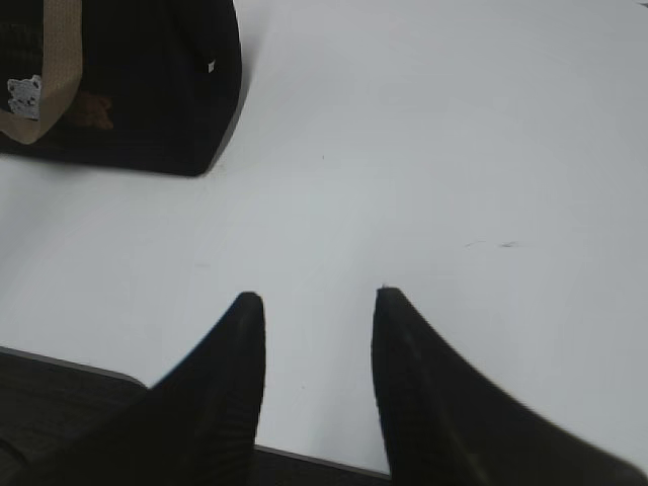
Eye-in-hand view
From the lens, pixel 363,389 is about 13 in away.
From the lens, pixel 323,76 is about 20 in away.
From the lens, pixel 534,269 is about 15 in away.
From the lens, pixel 396,471 is about 4 in away.
From the lens, pixel 327,31 is about 22 in away.
From the lens, pixel 440,113 is about 19 in away.
The distance of pixel 534,269 from pixel 323,76 is about 11 in.
Measured point to point, pixel 135,448 and pixel 396,471 are 2 in apart.
